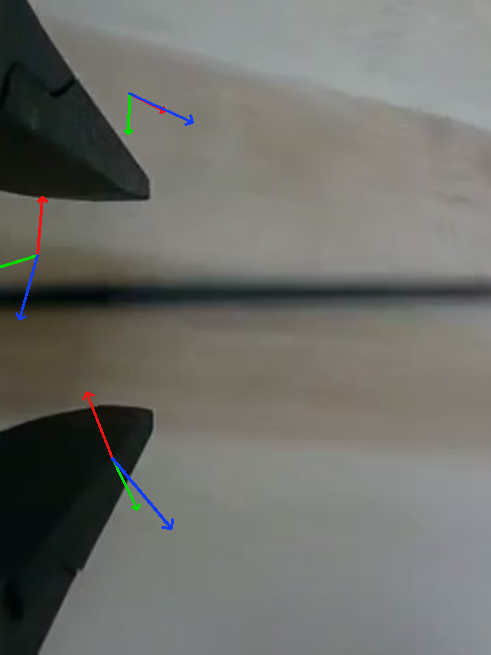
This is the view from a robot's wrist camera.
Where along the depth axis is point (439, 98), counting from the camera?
approximately 12.9 centimetres

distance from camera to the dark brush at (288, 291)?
approximately 12.8 centimetres

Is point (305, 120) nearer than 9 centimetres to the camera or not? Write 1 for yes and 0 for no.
0

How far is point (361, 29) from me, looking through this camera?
approximately 12.3 centimetres

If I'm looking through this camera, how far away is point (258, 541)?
approximately 13.5 centimetres

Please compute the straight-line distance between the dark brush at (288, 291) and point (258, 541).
approximately 5.5 centimetres

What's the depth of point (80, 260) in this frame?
approximately 11.8 centimetres

